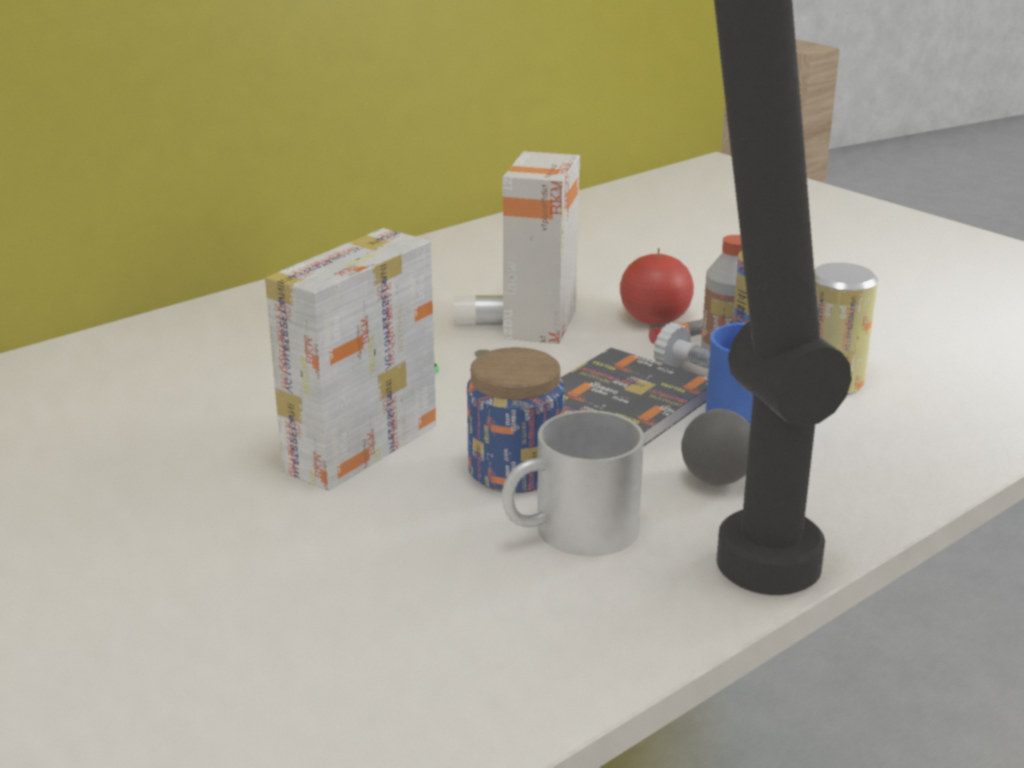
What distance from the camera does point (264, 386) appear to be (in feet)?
4.481

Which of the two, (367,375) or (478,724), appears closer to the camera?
(478,724)

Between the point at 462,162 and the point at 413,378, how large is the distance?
608mm

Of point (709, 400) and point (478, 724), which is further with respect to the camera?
point (709, 400)

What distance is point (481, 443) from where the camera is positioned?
1161 mm

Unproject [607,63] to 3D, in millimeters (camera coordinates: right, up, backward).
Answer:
(135, 454, -1884)

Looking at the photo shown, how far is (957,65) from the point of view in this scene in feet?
15.933

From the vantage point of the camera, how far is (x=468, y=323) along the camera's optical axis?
149.7 centimetres

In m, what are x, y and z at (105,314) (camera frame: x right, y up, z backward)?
(-0.459, 0.079, -1.503)

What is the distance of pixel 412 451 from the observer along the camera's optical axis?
4.082ft

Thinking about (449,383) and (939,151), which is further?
(939,151)

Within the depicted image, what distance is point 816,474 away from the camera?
120.6cm

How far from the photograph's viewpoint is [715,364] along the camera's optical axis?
126.0 centimetres

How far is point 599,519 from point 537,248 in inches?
16.80

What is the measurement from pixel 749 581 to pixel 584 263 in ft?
2.342

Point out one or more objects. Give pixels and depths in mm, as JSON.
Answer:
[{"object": "jar", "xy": [509, 412], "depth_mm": 1134}, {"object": "box", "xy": [352, 355], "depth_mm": 1156}]

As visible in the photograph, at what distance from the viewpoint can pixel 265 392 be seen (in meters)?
1.354

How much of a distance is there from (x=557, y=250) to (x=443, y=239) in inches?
14.70
